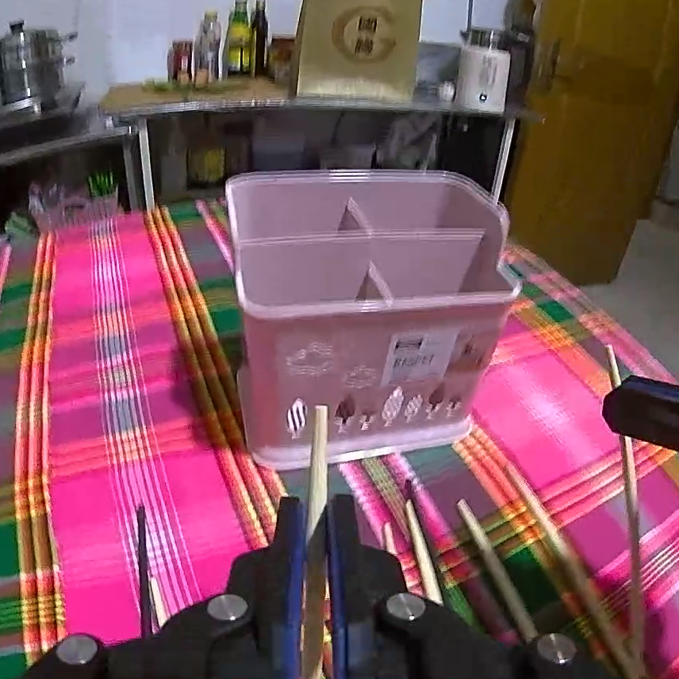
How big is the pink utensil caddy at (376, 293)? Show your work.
Physical size ≈ 17.4 cm
Opposite edges: (368, 170), (387, 453)
Size in the image = √((387 − 368)² + (453 − 170)²) = 284 px
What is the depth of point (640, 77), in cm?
121.6
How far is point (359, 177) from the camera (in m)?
0.273
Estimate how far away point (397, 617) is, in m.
0.075
